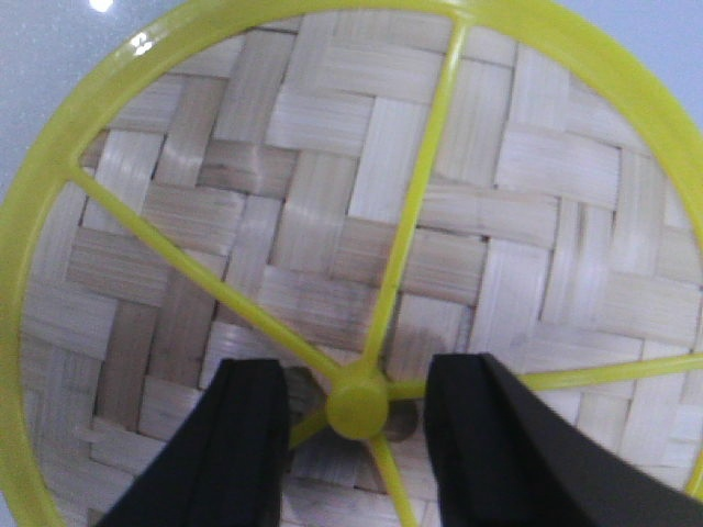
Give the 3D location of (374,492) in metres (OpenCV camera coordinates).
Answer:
(0.006, 0.059, 0.134)

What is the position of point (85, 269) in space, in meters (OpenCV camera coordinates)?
(-0.070, 0.005, 0.144)

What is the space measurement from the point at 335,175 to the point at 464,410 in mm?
67

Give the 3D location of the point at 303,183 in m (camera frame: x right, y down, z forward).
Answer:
(-0.011, -0.017, 0.136)

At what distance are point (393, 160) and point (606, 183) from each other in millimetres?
56

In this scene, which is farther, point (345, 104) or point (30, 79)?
point (30, 79)

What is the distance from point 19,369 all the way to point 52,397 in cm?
1.3

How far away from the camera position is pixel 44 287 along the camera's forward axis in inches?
5.81

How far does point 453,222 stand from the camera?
0.133 metres

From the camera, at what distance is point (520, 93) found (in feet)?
0.461

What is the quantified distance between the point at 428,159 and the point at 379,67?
0.028m

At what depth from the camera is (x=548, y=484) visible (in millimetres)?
72

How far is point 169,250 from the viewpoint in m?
0.138

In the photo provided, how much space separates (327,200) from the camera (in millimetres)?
135

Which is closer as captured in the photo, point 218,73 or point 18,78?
point 218,73

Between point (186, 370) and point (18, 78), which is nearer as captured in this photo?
point (186, 370)

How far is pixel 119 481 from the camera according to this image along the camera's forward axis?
0.476 ft

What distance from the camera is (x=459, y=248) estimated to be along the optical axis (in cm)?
13.3

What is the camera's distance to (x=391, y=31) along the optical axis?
0.142 metres

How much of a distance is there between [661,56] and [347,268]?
0.394 feet

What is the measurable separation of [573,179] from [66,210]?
13.4cm
